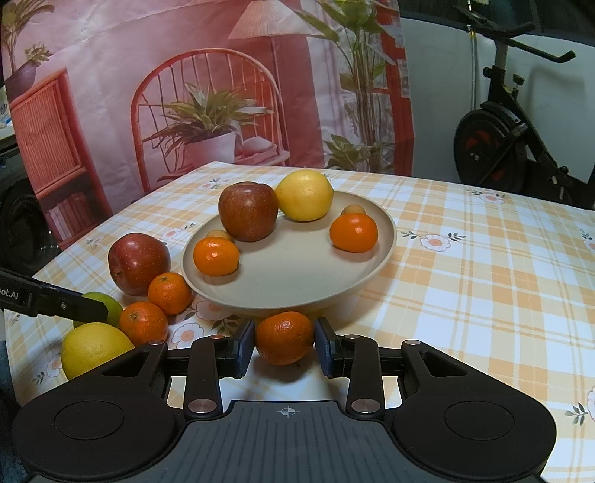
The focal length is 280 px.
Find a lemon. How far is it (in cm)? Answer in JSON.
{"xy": [304, 193], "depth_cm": 27.3}
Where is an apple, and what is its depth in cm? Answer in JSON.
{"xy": [137, 257], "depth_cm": 21.9}
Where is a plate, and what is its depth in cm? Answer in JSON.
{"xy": [294, 269], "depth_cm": 24.1}
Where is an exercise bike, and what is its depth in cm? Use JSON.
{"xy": [494, 136], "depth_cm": 84.0}
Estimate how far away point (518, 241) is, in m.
0.215
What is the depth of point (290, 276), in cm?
23.3
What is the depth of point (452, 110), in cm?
111.9
